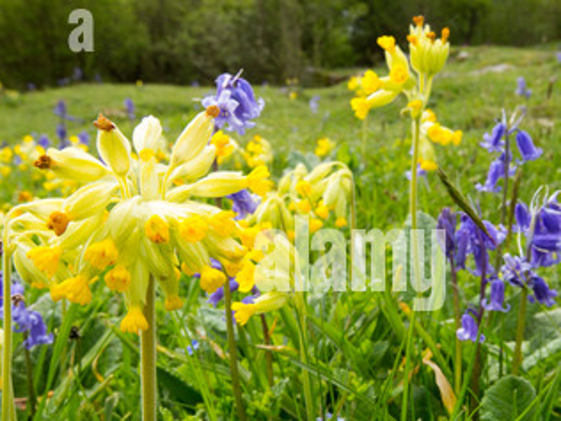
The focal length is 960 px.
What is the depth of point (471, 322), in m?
0.39
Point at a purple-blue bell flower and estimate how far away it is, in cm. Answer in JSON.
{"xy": [235, 103], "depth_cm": 37.8}
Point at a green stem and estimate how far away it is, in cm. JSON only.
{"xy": [148, 411], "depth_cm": 27.7}
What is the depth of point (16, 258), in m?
0.31
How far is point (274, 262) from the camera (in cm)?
33.1
